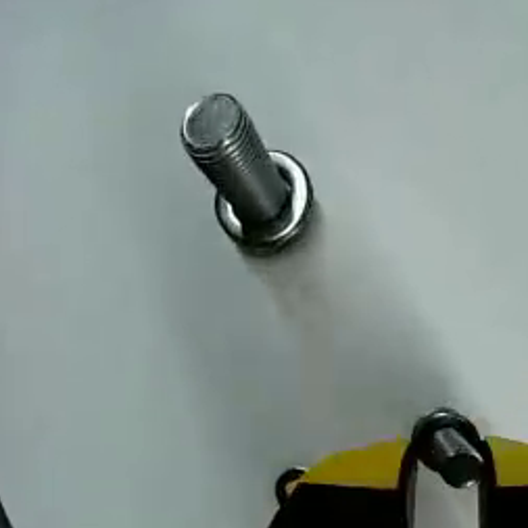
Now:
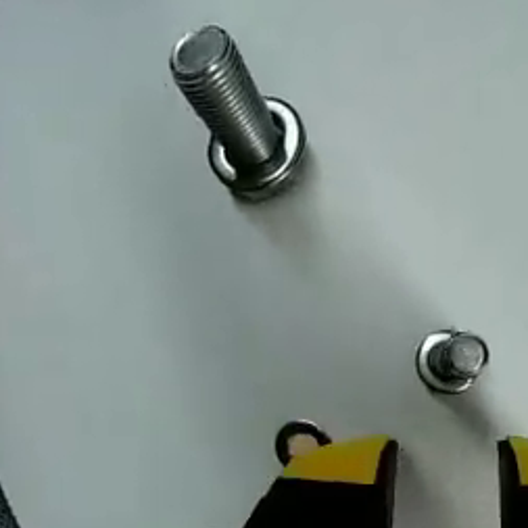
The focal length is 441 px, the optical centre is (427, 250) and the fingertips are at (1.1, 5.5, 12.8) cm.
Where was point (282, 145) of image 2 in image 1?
[290, 202]
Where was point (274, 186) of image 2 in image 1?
[281, 243]
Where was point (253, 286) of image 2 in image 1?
[257, 339]
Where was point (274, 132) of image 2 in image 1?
[282, 189]
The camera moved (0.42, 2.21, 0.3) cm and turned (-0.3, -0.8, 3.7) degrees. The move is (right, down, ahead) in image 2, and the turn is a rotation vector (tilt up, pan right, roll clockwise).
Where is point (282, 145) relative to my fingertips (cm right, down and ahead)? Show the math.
Same point in image 1: (290, 202)
Lens distortion: too large to triangulate
Estimated depth ≈ 14.4 cm
Right of the camera ≈ -5.0 cm
Down from the camera ≈ -3.6 cm
Offset = (right, down, depth) − fingertips = (-5.0, -3.6, 14.4) − (1.1, 5.5, 12.8) = (-6.1, -9.1, 1.6) cm
Between the fingers? no
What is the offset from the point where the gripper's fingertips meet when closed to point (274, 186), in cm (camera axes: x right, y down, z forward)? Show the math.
Same point in image 1: (281, 243)
Lens distortion: small
Without the rotation = (281, 243) rotated by (0.3, 0.8, -3.7) degrees = (288, 250)
Disparity in y = 250 − 186 = 64 px
Pixels from centre = 250 − 250 = 0 px
Depth = (focal length × move down − pixels from centre × move ahead) / disparity = (441 × 2.21 − 0 × 0.3) / 64 = (974.61 − 0) / 64 = 974.61 / 64 = 15.2 cm
Right of the camera ≈ -5.6 cm
Down from the camera ≈ -2.3 cm
Offset = (right, down, depth) − fingertips = (-5.6, -2.3, 15.2) − (1.1, 5.5, 12.8) = (-6.7, -7.8, 2.4) cm
Between the fingers? no
